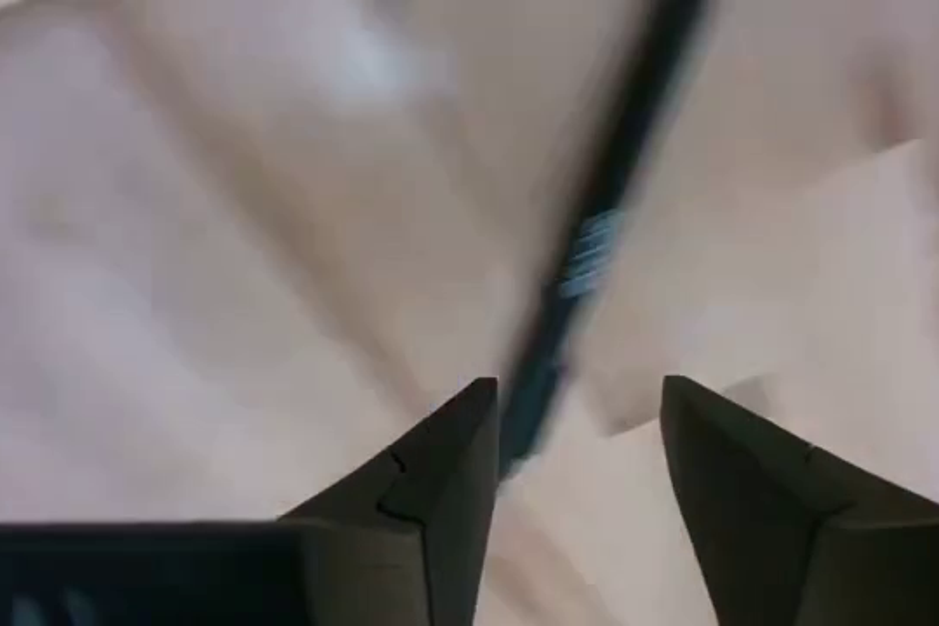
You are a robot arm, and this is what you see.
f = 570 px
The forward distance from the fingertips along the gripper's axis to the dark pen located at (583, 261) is 1.7cm.
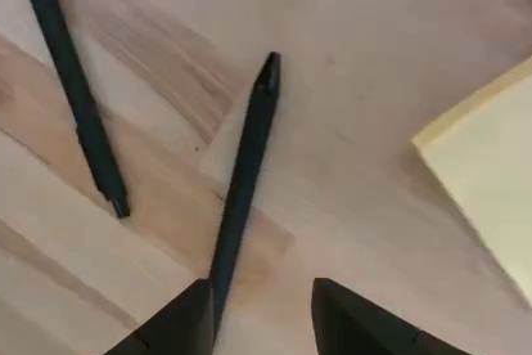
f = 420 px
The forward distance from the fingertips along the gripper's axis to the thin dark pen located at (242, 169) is 6.1cm.
